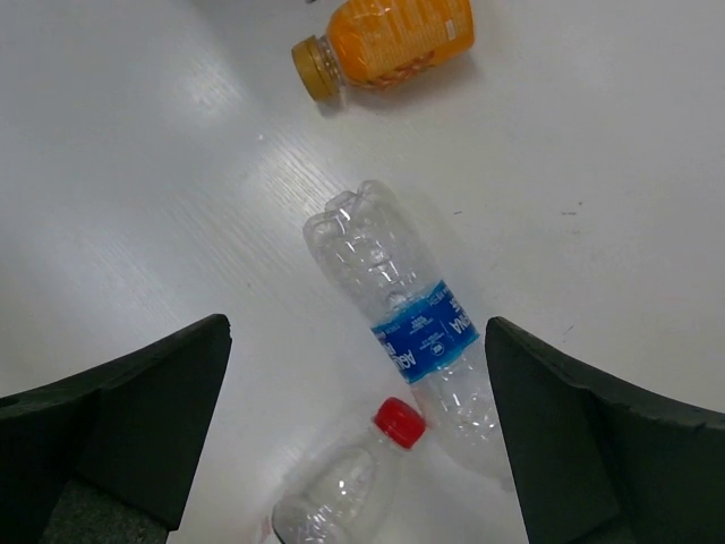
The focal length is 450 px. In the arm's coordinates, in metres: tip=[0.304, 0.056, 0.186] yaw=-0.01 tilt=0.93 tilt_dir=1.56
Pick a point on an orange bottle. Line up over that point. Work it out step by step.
Orange bottle: at (378, 42)
Spot straight below the gripper: (366, 308)
Gap right in the picture ≈ 0.008 m
Gap up in the picture ≈ 0.168 m
Picture right, in the arm's axes = (cos(yaw), sin(yaw)) = (cos(-0.01), sin(-0.01)) = (1.000, -0.010)
Picture up, in the arm's axes = (-sin(yaw), cos(yaw)) = (0.010, 1.000)
Move = gap right × picture right + gap up × picture up = 0.008 × (1.000, -0.010) + 0.168 × (0.010, 1.000) = (0.010, 0.168) m
New position = tip + move = (0.304, 0.056) + (0.010, 0.168) = (0.314, 0.224) m
Length of the move = √(0.010² + 0.168²) = 0.168 m
Lined up before moving (within 0.02 m)? 0.168 ≥ 0.02, so no
